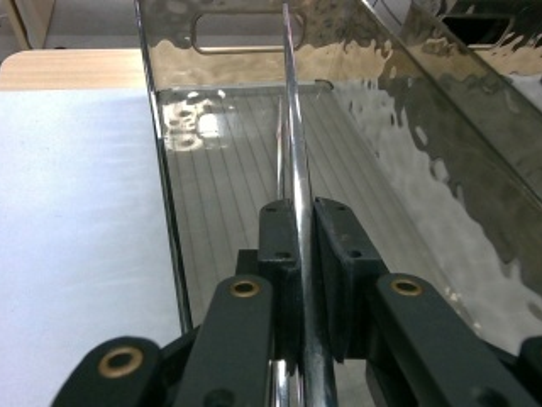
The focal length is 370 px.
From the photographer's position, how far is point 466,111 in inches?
9.55

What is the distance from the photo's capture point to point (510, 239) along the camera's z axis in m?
0.168

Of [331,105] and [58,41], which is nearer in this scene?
[331,105]

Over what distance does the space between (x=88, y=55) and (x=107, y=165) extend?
0.474 ft

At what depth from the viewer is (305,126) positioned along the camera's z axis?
278mm

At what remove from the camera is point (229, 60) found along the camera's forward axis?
28.5cm

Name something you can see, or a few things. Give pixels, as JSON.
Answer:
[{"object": "slim metal chopstick", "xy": [293, 128]}]

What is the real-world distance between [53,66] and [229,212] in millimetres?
211

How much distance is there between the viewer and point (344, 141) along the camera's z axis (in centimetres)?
27.2

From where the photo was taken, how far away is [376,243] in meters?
0.218

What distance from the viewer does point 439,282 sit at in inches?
8.12

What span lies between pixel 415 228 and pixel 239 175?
116mm

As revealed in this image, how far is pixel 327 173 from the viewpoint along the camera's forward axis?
25.0cm

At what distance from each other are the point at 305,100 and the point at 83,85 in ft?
0.577

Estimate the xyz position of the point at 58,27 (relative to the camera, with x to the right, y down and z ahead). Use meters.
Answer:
(-0.965, -0.797, 1.662)

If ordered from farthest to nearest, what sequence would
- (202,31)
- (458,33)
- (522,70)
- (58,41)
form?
(58,41)
(522,70)
(458,33)
(202,31)

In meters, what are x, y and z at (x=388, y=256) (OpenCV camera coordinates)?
(0.068, 0.031, 0.213)

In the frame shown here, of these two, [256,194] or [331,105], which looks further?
[331,105]
